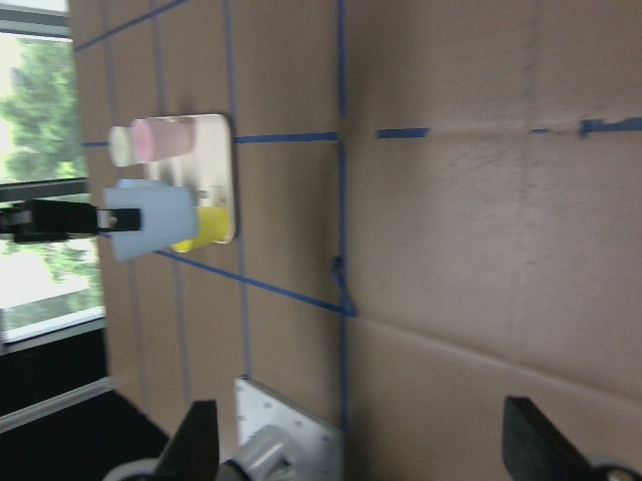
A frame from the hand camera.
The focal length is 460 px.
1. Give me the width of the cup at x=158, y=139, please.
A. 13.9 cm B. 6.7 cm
B
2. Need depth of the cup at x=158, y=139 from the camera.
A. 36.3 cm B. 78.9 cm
B
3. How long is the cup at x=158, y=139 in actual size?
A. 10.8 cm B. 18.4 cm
A
